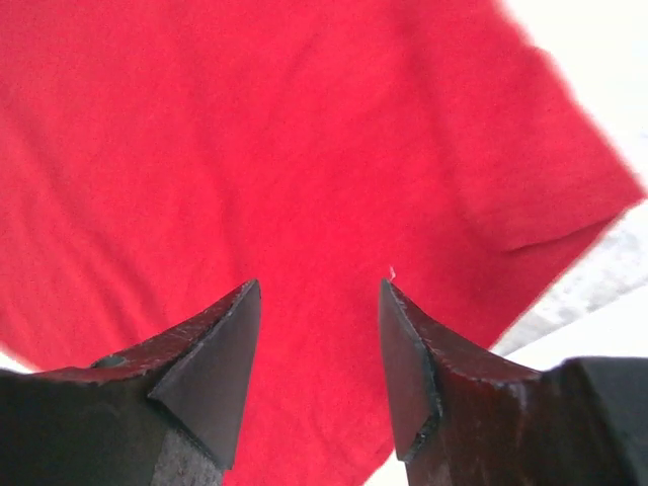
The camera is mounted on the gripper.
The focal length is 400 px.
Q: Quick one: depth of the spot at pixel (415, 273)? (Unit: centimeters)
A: around 28.0 cm
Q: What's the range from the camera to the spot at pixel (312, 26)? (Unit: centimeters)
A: around 25.5 cm
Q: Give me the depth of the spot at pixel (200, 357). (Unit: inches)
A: around 3.4 in
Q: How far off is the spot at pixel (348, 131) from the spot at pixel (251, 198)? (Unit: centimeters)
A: around 8.3 cm
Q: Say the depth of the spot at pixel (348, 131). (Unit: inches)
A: around 10.5 in
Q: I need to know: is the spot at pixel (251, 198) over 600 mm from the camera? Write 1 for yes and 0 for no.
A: 0
